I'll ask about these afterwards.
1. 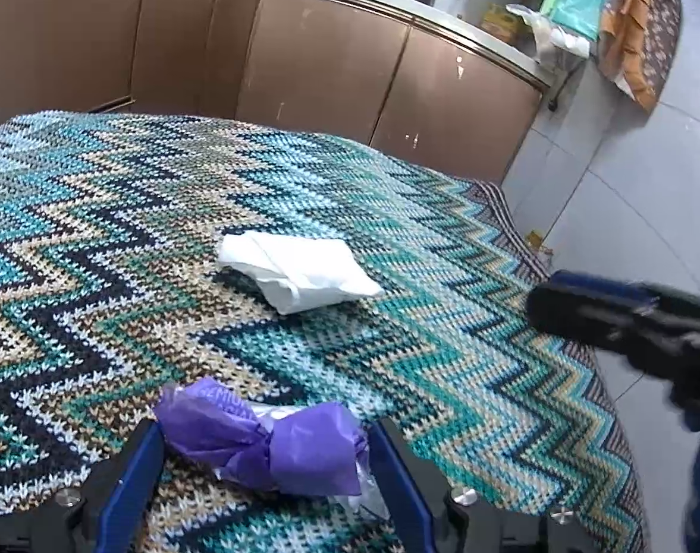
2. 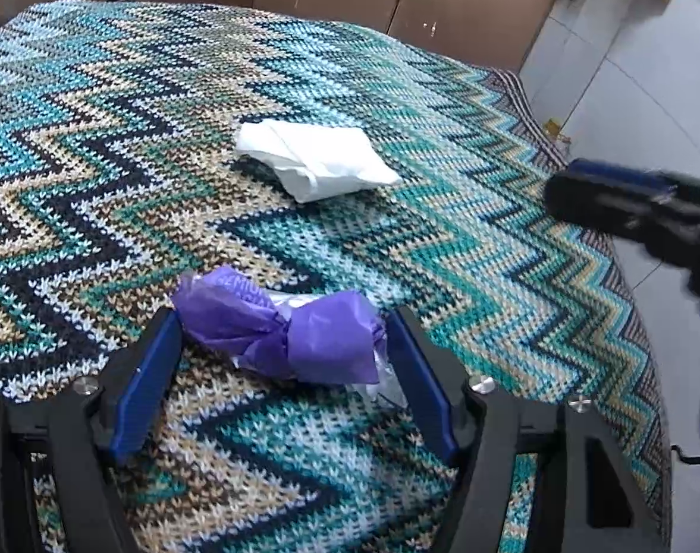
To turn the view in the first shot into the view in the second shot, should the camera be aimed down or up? down
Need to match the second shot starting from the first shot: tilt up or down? down
